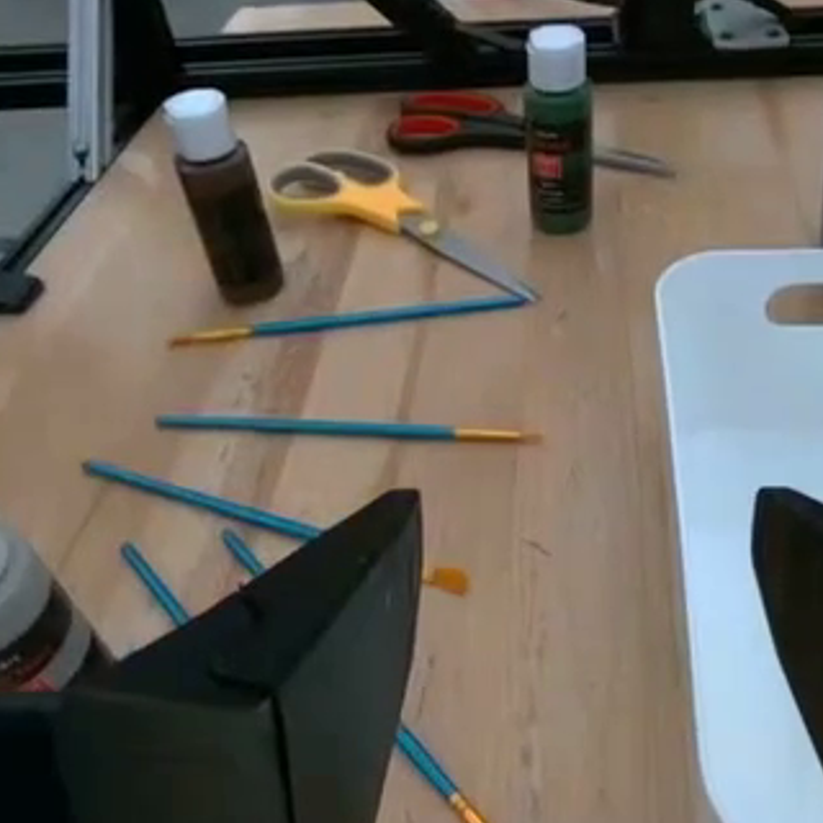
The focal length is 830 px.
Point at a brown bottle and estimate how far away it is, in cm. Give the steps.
Pixel: (222, 189)
Edges: (189, 91), (259, 301)
Size in the image = √((259 - 189)² + (301 - 91)²) = 221 px
Physical size ≈ 10.1 cm
Distance = focal length · physical size / size in the image = 830 · 10.1 / 221 = 37.9 cm
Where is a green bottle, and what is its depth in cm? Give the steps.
Pixel: (559, 96)
Edges: (558, 27), (558, 232)
Size in the image = 232 - 27 = 205 px
Physical size ≈ 10.0 cm
Distance = focal length · physical size / size in the image = 830 · 10.0 / 205 = 40.5 cm
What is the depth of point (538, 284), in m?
0.408
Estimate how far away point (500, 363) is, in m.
0.368
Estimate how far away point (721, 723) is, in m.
0.244
